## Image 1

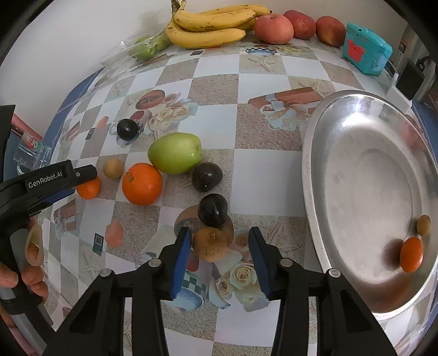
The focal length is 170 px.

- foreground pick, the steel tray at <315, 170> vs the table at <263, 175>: the steel tray
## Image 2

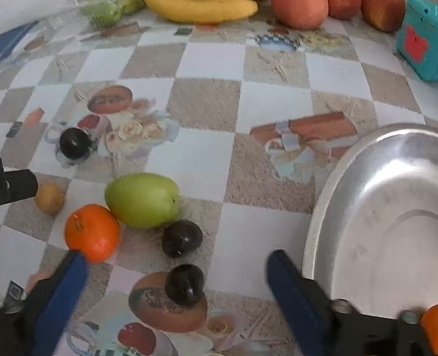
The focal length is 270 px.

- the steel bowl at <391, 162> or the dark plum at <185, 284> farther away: the steel bowl
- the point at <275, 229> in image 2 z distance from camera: 176 mm
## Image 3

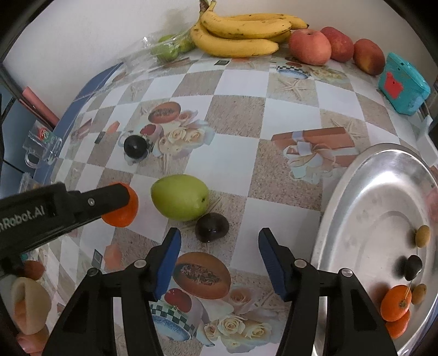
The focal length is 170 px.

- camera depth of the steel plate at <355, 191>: 109 mm
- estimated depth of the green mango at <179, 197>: 119 mm
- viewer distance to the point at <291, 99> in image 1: 163 mm
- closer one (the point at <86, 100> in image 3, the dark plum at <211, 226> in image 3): the dark plum at <211, 226> in image 3
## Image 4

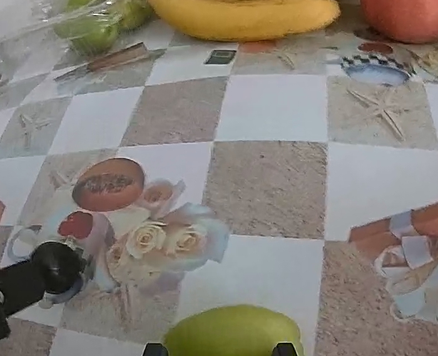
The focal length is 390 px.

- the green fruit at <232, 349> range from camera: 101 mm
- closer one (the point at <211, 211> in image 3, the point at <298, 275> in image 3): the point at <298, 275> in image 3
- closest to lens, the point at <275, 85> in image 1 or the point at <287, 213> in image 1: the point at <287, 213> in image 1
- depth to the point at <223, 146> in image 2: 210 mm
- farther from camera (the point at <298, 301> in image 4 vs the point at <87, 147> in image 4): the point at <87, 147> in image 4
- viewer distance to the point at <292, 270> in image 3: 69 mm
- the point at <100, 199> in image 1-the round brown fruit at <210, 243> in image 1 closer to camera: the round brown fruit at <210, 243> in image 1
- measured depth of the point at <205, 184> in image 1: 135 mm
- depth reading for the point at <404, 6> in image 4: 230 mm
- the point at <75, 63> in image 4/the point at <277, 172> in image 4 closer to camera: the point at <277, 172> in image 4
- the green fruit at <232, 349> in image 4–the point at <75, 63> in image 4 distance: 335 mm
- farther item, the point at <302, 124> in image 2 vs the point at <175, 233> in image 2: the point at <302, 124> in image 2
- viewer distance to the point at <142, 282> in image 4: 186 mm
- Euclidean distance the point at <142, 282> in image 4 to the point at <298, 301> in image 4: 79 mm
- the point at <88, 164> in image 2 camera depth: 213 mm
